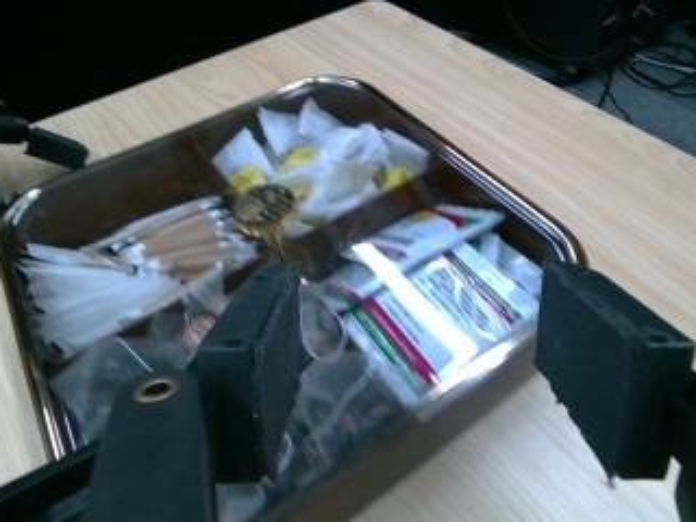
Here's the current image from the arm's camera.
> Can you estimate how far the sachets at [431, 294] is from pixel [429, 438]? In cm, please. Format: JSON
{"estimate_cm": 6.8}
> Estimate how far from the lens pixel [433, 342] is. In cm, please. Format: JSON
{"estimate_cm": 22.2}
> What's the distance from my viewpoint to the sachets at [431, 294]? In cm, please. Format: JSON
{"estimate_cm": 23.7}
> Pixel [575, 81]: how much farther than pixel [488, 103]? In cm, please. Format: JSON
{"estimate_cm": 114.7}
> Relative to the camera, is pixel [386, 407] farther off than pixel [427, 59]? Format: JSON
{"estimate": false}
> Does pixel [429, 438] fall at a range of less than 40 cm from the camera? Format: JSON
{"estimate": true}
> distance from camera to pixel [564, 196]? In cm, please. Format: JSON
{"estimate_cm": 34.5}
